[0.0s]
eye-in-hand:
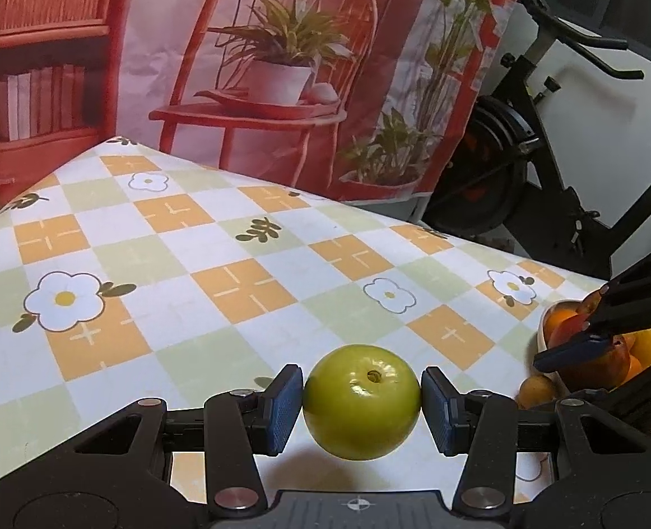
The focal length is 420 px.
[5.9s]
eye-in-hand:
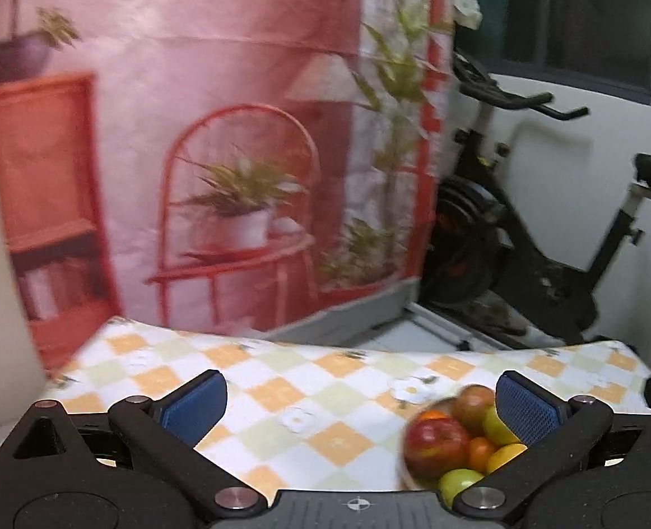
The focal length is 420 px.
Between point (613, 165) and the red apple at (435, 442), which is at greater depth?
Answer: point (613, 165)
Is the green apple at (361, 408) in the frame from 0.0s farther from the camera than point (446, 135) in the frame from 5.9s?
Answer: No.
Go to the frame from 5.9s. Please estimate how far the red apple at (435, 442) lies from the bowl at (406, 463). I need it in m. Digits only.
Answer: 0.037
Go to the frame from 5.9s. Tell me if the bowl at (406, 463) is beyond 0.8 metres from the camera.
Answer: No.
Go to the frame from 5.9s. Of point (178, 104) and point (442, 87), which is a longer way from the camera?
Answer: point (442, 87)
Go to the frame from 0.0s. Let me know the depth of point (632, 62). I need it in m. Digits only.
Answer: 0.976
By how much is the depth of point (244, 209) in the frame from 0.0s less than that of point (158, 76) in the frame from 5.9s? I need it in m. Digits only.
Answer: 0.304
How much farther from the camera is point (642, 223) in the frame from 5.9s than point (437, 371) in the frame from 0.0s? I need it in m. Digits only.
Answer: 0.929
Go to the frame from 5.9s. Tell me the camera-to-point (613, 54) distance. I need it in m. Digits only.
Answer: 1.063
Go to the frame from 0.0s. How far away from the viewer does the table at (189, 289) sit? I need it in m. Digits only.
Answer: 0.253
